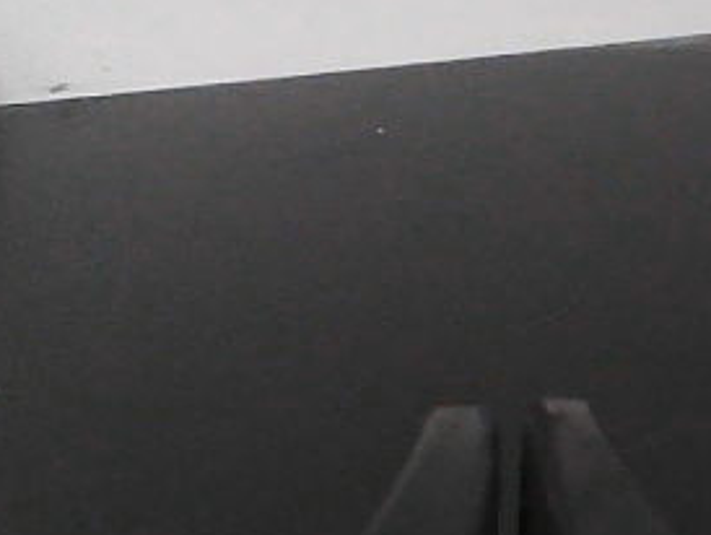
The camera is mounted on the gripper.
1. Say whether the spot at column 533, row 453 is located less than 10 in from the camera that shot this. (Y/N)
Y
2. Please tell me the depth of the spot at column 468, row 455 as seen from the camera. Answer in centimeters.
10.3 cm
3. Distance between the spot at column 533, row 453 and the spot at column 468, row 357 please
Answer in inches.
15.2 in
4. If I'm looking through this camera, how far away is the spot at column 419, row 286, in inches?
22.2 in
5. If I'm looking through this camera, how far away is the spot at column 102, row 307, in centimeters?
59.0 cm
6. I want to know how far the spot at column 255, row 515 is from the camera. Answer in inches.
17.0 in
